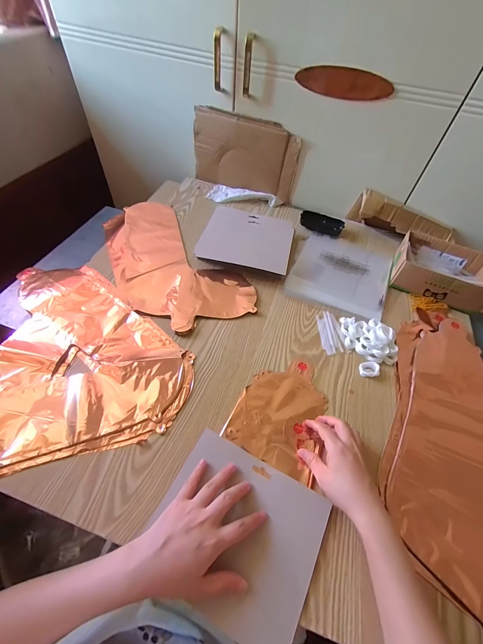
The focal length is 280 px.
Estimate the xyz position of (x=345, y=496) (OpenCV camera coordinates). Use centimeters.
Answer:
(12.1, 20.3, 32.5)

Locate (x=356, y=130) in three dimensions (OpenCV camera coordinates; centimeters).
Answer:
(26.1, -43.4, 63.2)

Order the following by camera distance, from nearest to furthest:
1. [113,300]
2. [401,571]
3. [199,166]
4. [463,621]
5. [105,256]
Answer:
[401,571] → [463,621] → [113,300] → [105,256] → [199,166]

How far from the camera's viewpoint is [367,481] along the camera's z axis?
33.3 cm

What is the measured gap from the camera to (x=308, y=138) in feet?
2.193

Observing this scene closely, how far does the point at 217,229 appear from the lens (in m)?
0.646

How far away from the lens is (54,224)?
3.505 feet

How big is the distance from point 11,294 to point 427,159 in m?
0.931

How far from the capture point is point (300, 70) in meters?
0.582

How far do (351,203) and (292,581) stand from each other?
788mm

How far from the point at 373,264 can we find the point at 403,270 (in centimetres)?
8.0

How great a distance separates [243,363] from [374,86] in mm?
608

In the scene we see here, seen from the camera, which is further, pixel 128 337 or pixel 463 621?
pixel 128 337

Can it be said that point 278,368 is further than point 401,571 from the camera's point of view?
Yes

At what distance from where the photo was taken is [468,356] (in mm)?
504

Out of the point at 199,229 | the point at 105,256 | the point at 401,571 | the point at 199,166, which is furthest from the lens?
the point at 199,166

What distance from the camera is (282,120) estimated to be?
0.658 meters

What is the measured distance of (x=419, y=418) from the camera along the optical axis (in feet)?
1.446

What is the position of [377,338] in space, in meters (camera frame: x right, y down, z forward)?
(0.247, 0.029, 0.505)

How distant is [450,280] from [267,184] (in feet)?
1.667

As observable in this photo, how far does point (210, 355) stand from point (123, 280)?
25.0cm

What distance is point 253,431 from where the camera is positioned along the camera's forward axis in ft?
1.352

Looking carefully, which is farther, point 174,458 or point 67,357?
point 67,357
